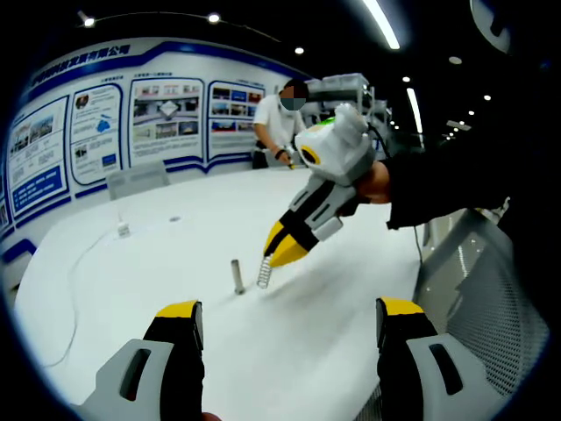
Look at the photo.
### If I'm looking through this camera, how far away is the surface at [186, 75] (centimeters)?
That's 153.6cm.

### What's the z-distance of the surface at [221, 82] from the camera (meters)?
The surface at [221, 82] sits about 1.916m away.

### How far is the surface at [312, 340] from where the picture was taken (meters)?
Approximately 0.185m.

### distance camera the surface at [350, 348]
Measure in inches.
Depth: 6.7in.

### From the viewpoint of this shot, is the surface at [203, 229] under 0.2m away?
no

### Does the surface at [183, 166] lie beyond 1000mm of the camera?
yes

